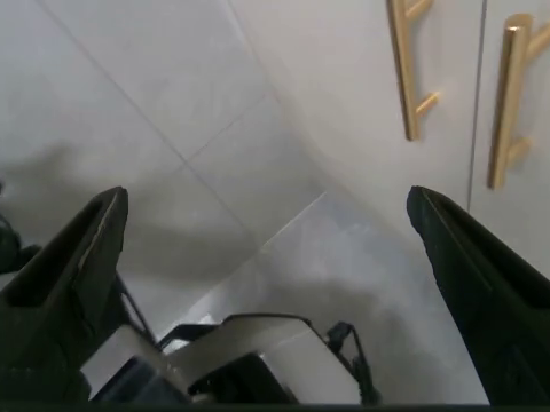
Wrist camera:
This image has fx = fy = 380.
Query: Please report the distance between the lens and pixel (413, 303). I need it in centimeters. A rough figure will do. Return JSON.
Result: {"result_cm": 84}
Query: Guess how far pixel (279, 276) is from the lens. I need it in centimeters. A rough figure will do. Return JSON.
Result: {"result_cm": 98}
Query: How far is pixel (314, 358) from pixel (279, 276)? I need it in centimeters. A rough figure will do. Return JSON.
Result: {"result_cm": 37}
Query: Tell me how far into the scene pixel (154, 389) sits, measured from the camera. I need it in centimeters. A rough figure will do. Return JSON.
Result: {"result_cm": 44}
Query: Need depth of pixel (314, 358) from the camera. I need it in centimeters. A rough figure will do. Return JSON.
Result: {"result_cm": 62}
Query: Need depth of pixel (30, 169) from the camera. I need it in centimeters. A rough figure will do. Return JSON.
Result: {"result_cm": 61}
